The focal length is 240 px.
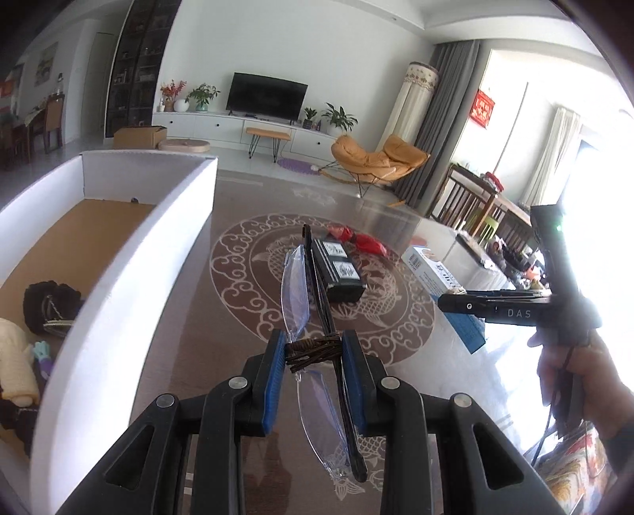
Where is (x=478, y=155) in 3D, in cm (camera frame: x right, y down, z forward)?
(188.3, -131.9, 199.0)

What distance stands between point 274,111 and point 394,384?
3.04 meters

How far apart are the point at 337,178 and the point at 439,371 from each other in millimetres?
2308

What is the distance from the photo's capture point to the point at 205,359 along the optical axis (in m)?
0.22

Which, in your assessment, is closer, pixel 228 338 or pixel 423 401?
pixel 423 401

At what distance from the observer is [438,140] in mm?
2041

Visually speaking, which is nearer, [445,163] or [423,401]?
[423,401]

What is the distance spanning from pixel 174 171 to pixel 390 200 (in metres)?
2.43

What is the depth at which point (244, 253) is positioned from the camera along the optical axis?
1.173 ft

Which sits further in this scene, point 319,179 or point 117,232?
point 319,179

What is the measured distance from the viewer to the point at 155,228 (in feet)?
0.64

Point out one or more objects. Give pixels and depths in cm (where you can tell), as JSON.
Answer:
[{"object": "large white-walled bin", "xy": [118, 277], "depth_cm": 13.5}, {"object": "cream soft toy", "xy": [14, 356]}]

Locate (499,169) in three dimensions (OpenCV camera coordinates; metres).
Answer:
(2.280, -1.258, 2.068)

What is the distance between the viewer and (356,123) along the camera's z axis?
2529 millimetres

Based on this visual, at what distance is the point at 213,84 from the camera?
205.3 centimetres

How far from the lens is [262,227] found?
0.43 meters

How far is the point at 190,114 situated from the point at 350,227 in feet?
9.13

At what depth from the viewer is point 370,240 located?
1.464 feet
